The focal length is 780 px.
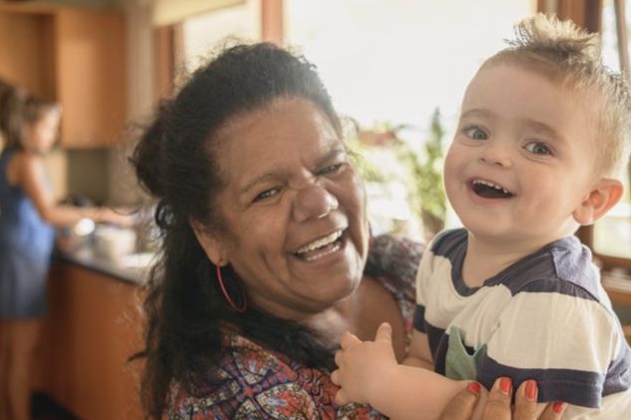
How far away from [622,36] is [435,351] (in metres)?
1.86

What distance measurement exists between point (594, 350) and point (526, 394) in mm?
96

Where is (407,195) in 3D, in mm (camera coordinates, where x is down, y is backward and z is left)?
(-55, -2865, -341)

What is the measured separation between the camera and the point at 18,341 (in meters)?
3.88

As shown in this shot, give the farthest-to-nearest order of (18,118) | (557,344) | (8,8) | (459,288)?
(8,8)
(18,118)
(459,288)
(557,344)

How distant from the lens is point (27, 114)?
3.68 metres

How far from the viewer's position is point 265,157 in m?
1.20

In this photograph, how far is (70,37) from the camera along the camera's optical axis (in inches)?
202

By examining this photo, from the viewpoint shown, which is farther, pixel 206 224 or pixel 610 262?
pixel 610 262

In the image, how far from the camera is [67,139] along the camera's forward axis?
5.16 metres

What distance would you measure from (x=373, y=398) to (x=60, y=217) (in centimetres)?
302

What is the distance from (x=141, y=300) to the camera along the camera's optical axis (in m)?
1.63

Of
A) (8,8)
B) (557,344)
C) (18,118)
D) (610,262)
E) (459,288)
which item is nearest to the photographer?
(557,344)

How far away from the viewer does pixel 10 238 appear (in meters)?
3.79

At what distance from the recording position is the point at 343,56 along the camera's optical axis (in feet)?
12.6

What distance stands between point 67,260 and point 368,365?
323cm

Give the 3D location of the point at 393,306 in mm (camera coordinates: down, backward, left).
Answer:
(177, -1421, -143)

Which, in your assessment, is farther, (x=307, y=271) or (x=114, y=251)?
(x=114, y=251)

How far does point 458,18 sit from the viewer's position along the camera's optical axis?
3.23 m

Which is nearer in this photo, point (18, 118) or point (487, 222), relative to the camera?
point (487, 222)

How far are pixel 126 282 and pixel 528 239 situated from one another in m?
2.54

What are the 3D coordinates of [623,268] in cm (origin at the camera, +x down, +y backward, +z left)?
(20, -260, -104)

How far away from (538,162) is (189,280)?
639 millimetres
